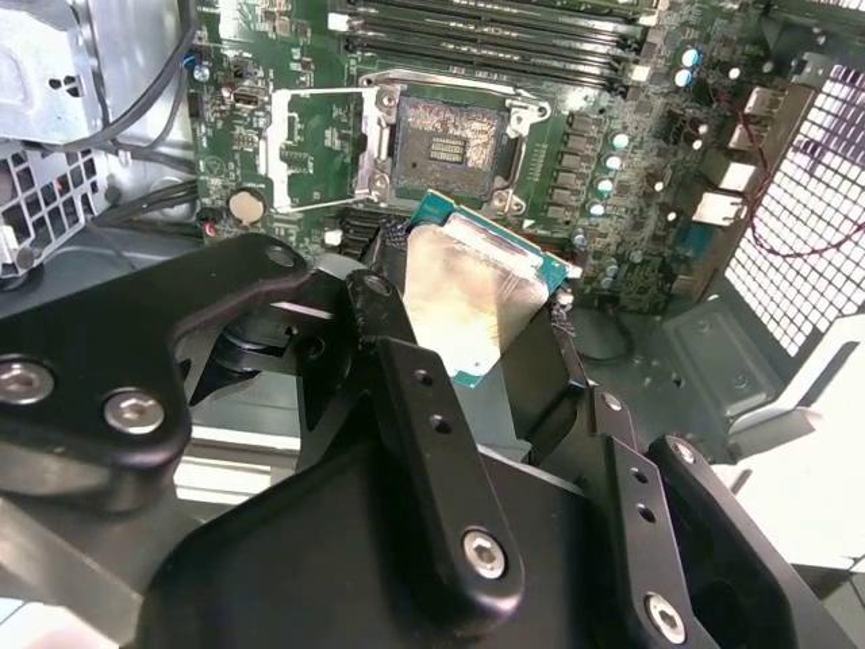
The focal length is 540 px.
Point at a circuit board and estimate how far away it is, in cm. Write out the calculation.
Position in the image: (560, 115)
Edges: (196, 156), (703, 156)
Size in the image = 703 - 196 = 507 px
Real size: about 28.6 cm
Distance from the camera = focal length * real size / size in the image = 540 * 28.6 / 507 = 30.5 cm
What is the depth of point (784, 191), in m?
0.259
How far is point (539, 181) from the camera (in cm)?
30.9
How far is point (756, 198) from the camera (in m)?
0.278
